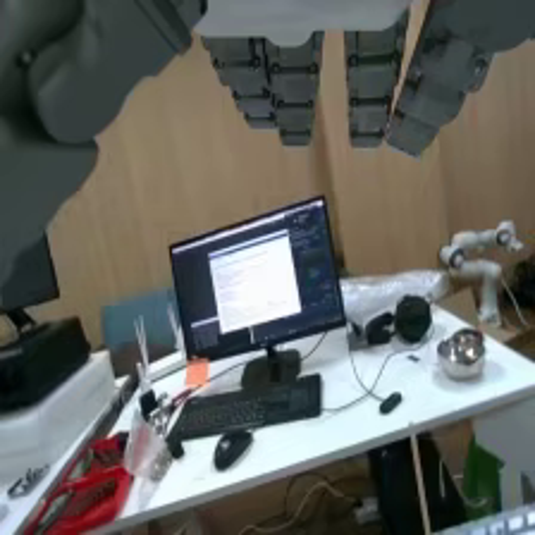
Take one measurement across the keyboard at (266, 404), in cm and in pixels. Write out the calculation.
Actual span ≈ 43.9 cm
Edges: (177, 422), (320, 394)
Span in pixels = sqrt((320 - 177)^2 + (422 - 394)^2) = 146 px
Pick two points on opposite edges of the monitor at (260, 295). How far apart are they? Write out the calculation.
Actual span ≈ 53.8 cm
Edges: (181, 309), (338, 282)
Span in pixels = sqrt((338 - 181)^2 + (309 - 282)^2) = 159 px
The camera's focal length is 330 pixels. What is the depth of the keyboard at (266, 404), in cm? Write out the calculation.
Depth = focal length * actual span / span in pixels = 330 * 43.9 / 146 = 99.2 cm
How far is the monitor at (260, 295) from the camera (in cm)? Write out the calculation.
Depth = focal length * actual span / span in pixels = 330 * 53.8 / 159 = 111.7 cm
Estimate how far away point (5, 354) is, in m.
1.01
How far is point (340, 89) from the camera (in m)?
2.46
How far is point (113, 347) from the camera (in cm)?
251.5
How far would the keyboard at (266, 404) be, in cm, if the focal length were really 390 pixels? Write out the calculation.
Depth = focal length * actual span / span in pixels = 390 * 43.9 / 146 = 117.3 cm
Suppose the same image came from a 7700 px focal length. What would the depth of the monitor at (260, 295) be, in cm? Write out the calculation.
Depth = focal length * actual span / span in pixels = 7700 * 53.8 / 159 = 2605.4 cm
